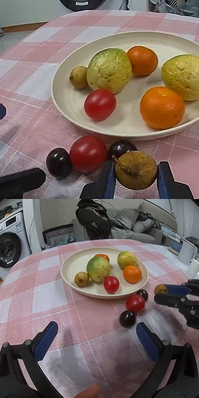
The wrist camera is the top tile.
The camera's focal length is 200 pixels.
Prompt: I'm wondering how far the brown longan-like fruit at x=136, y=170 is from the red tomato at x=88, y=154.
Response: 1.9 inches

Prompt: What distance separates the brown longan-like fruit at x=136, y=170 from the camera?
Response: 4.1 inches

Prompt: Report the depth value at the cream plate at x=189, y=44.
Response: 9.4 inches

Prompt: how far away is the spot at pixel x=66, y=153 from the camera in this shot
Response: 6.1 inches

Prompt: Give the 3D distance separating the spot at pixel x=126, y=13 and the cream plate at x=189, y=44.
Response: 9.9 inches

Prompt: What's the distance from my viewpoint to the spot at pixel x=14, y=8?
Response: 71.0 inches

